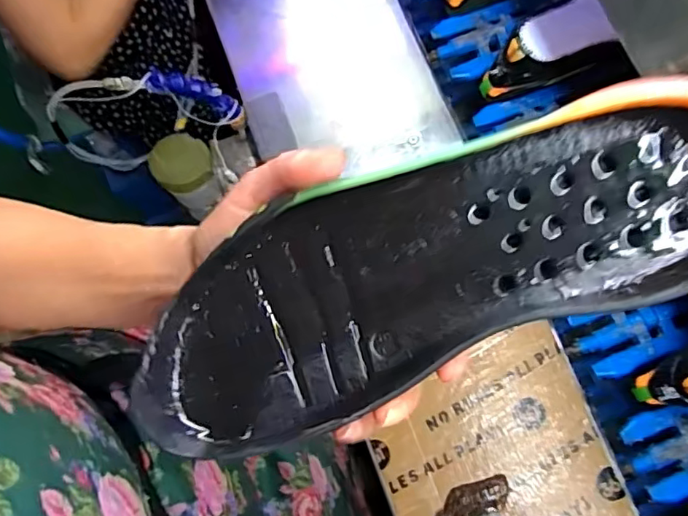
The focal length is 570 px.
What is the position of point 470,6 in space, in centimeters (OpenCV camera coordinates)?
(17.1, -33.3, 74.4)

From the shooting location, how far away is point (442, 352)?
225mm

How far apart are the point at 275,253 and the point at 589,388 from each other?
69.7cm

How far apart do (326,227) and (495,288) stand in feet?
0.247

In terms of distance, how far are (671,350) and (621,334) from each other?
0.059 meters

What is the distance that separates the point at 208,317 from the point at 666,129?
19.9 cm

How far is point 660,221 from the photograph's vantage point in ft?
0.663

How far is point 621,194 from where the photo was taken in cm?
20.5

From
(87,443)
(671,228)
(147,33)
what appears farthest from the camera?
(147,33)

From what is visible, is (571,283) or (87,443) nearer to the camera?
(571,283)

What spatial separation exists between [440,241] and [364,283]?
0.126 feet

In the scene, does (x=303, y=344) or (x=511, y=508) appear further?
(x=511, y=508)

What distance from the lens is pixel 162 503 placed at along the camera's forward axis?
1.240ft

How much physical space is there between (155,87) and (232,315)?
0.456 meters

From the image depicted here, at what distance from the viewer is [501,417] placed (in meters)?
0.586

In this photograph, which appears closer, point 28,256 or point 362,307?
point 362,307

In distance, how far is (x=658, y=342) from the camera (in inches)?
23.86

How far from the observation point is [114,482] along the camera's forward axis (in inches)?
11.66

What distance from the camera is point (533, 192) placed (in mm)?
214

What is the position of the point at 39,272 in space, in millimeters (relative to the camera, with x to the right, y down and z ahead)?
(-161, 8, 324)

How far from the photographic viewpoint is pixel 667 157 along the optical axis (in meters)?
0.198

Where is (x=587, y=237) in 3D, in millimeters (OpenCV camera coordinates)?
(95, -8, 211)

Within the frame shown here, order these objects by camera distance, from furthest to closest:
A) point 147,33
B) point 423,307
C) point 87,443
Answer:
point 147,33 → point 87,443 → point 423,307
